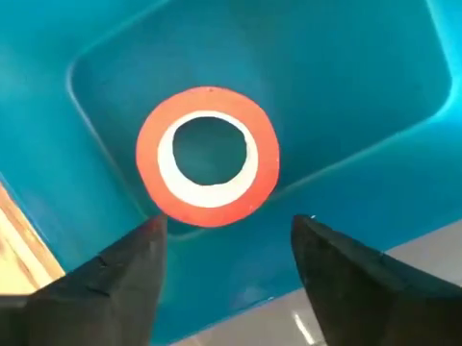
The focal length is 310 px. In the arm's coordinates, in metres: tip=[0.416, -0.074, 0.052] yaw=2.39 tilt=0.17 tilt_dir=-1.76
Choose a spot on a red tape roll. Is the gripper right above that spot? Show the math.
Red tape roll: at (208, 158)
Where the gripper would land: (234, 198)
Gap right in the image ≈ -0.014 m
Gap up in the image ≈ 0.013 m
Image right, in the arm's axes = (cos(yaw), sin(yaw)) = (cos(2.39), sin(2.39)) = (-0.731, 0.683)
Image up, in the arm's axes = (-sin(yaw), cos(yaw)) = (-0.683, -0.731)
Move = gap right * image right + gap up * image up = -0.014 * (-0.731, 0.683) + 0.013 * (-0.683, -0.731) = (0.001, -0.019) m
New position = tip + move = (0.416, -0.074) + (0.001, -0.019) = (0.417, -0.093) m
Length of the move = sqrt(0.001^2 + (-0.019)^2) = 0.019 m
Lined up (within 0.02 m)? 0.019 < 0.02, so yes
